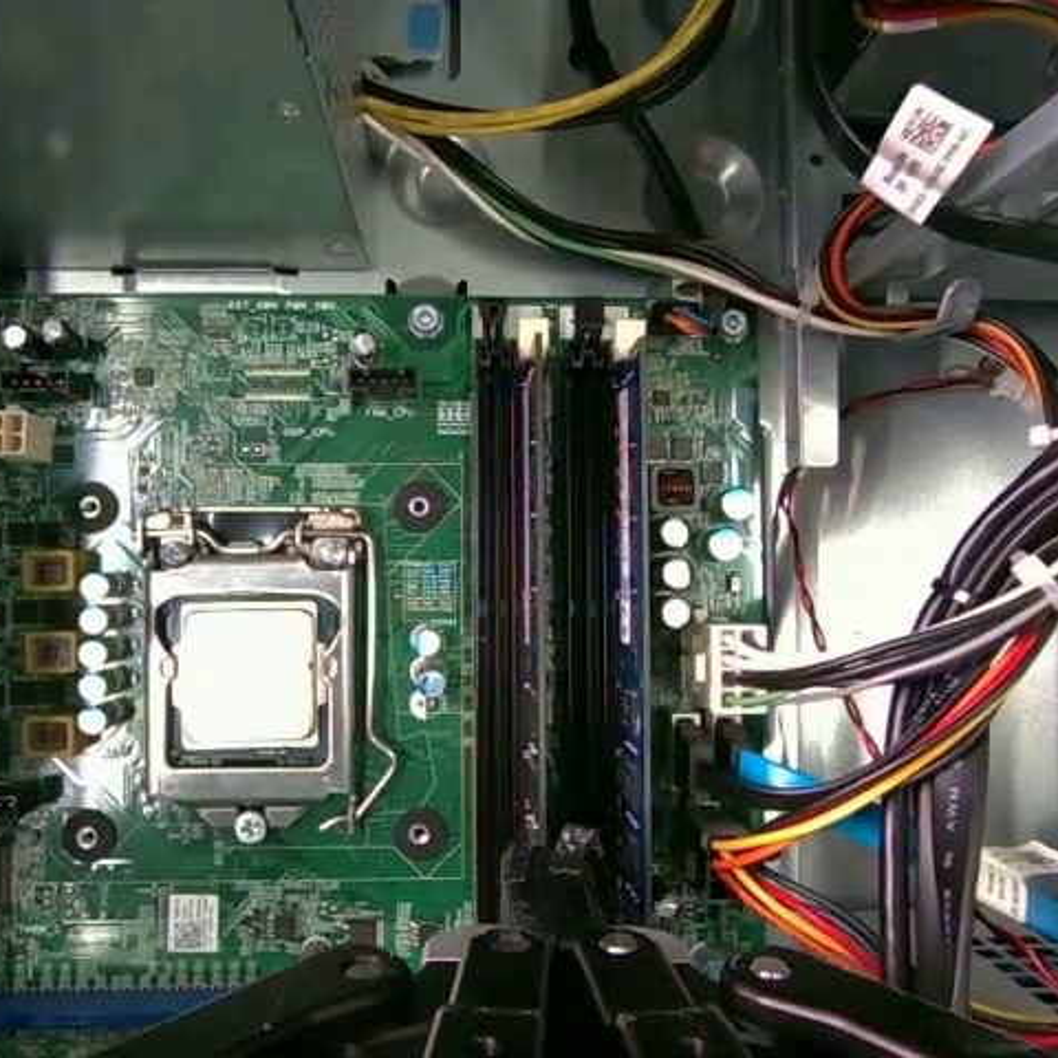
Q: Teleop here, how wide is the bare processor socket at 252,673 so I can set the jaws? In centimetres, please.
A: Approximately 4.8 cm.
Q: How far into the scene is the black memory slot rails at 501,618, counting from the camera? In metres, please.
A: The camera is 0.201 m from the black memory slot rails at 501,618.
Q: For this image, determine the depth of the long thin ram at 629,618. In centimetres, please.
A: 18.8 cm, roughly.
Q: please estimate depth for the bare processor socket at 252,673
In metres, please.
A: The camera is 0.196 m from the bare processor socket at 252,673.
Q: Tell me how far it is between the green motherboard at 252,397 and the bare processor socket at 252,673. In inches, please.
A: 2.5 in or so.
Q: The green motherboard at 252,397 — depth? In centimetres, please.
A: 20.4 cm or so.
